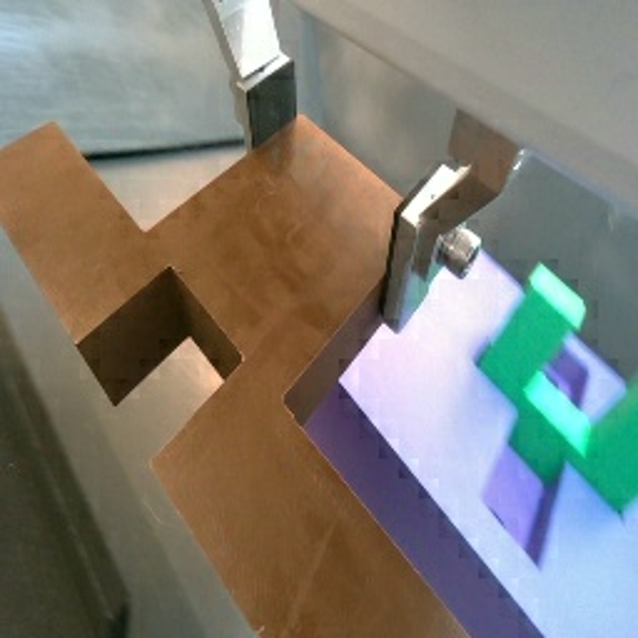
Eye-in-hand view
Distance from camera: which is greater, the point at column 262, row 404 or the point at column 245, row 198? The point at column 245, row 198.
Let me know the depth of the point at column 180, row 178. Report lengths in millimeters. Approximately 356 millimetres.
the depth at the point at column 322, row 534? Report lengths in millimeters. Approximately 91 millimetres.
Tell me the distance between the camera and the point at column 145, row 28. Report lengths in millimeters. Approximately 357 millimetres.
Who's closer to the camera, the point at column 322, row 295 or the point at column 135, row 547? The point at column 322, row 295.
Please give distance of the point at column 322, row 534 from the point at column 135, row 547. Report lengths in millimeters. Approximately 128 millimetres.
